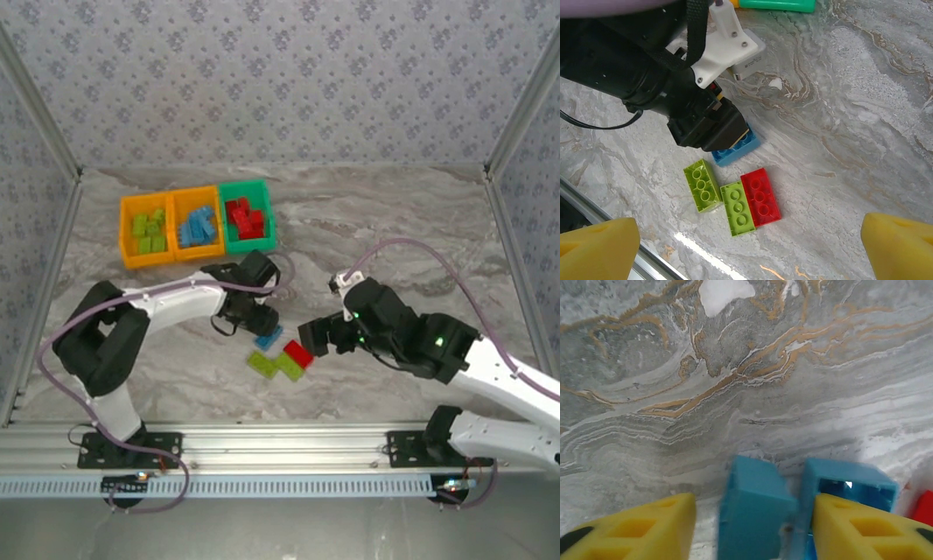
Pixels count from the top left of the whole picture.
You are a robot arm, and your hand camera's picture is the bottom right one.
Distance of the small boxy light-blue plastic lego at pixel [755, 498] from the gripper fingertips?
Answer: 2.0cm
